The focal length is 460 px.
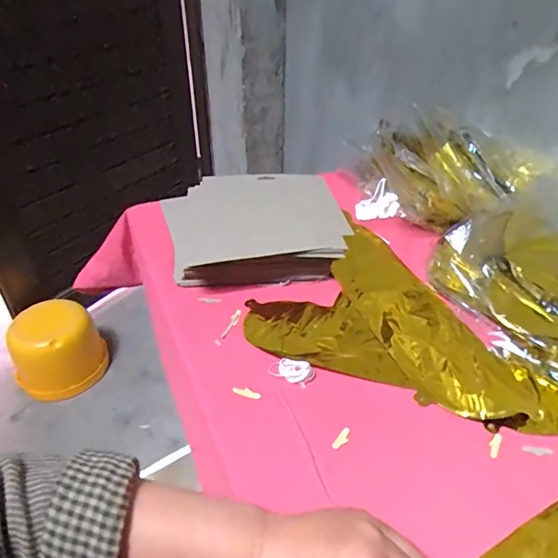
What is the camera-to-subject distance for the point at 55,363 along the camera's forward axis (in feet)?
4.385

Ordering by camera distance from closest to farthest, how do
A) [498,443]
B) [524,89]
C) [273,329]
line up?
[498,443]
[273,329]
[524,89]

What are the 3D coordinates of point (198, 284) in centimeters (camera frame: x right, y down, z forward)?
(-10.3, 0.7, 58.2)

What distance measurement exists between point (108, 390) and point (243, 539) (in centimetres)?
124.2

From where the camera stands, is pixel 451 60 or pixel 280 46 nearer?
pixel 451 60

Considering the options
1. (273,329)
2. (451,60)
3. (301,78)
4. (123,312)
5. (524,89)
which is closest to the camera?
(273,329)

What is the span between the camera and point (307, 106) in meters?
1.323

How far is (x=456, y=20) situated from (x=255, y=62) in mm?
578

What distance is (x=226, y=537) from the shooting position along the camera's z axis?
0.957ft

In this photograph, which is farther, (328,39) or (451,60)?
(328,39)

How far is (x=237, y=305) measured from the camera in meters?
0.552

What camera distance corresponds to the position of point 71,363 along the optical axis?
1352mm

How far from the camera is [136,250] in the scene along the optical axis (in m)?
0.716

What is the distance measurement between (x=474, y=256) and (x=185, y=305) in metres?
0.364

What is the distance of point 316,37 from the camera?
1163 millimetres

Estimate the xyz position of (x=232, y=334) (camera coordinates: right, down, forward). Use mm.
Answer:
(-52, 63, 516)

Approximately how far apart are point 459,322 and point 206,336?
11.55 inches

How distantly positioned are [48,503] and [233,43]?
1266 mm

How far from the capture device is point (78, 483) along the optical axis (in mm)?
300

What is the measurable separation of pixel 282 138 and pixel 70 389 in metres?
1.003

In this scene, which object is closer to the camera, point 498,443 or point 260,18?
point 498,443

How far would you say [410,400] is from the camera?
464 mm

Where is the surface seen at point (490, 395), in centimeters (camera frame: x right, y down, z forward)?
(20.9, 11.5, 45.2)
